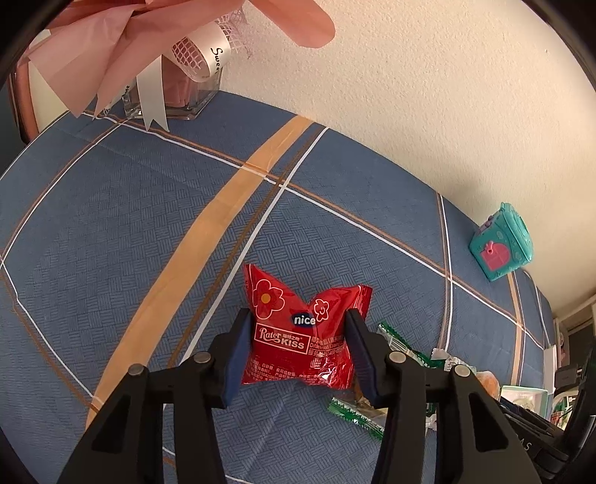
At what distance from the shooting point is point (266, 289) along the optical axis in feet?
0.37

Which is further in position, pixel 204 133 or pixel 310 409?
pixel 204 133

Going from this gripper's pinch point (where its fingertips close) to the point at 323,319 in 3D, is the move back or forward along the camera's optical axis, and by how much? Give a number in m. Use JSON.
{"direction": "back", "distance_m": 0.020}

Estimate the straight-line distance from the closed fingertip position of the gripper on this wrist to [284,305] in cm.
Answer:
2.4

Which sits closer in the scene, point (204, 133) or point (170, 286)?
point (170, 286)

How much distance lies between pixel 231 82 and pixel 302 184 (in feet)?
0.72

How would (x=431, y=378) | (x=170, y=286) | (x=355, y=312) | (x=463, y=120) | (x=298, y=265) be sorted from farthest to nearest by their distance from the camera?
(x=463, y=120) > (x=298, y=265) > (x=170, y=286) > (x=355, y=312) > (x=431, y=378)

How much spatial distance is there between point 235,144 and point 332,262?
155 millimetres

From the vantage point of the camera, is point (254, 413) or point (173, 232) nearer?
point (254, 413)

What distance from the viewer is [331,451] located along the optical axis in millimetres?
112

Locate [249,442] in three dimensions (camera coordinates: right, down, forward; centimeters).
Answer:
(-2.9, 11.5, 10.3)

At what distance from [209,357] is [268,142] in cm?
22.1

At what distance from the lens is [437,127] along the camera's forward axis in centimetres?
22.6

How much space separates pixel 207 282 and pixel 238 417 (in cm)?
9.0

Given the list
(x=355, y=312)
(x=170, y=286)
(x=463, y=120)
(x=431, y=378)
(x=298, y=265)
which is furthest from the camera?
(x=463, y=120)

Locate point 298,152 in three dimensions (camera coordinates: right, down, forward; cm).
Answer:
(0.2, -11.1, 23.0)

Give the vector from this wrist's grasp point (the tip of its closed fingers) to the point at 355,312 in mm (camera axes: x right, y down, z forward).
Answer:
(28, -8, -24)

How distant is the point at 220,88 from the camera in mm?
264

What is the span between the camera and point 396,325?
0.17 meters

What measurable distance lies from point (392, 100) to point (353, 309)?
0.883ft

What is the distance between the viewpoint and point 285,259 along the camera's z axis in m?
0.17

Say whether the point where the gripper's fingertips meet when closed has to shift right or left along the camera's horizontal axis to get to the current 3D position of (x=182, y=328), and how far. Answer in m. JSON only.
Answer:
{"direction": "left", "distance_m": 0.071}

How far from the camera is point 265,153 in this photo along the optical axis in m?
0.21

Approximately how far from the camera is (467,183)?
0.27 metres

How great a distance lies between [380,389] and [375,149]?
30.7cm

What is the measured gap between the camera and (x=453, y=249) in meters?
0.24

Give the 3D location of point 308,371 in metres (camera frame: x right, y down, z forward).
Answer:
(0.006, 0.057, 0.102)
